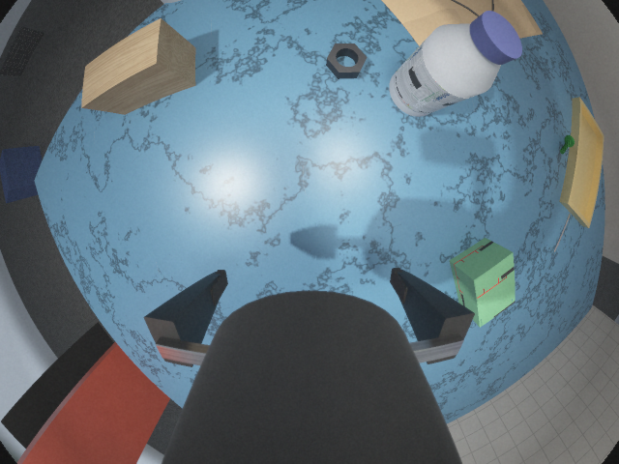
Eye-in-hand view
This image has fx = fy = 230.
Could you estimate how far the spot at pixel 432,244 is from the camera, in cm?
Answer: 22.9
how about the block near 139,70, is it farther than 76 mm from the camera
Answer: yes
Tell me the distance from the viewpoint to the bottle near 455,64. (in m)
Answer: 0.091
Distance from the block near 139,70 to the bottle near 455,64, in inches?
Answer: 9.0
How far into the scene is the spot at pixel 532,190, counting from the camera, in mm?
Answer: 205
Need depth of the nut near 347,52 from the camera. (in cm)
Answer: 17.1
